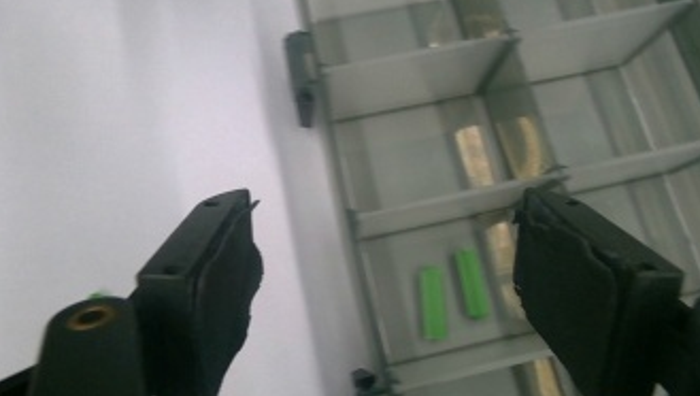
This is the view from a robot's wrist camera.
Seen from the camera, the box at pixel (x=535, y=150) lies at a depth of 0.15 meters.
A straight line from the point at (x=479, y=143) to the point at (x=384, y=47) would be 0.06 meters long.
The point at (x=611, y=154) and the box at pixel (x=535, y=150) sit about 0.05 meters from each other.
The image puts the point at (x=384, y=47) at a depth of 0.19 meters.
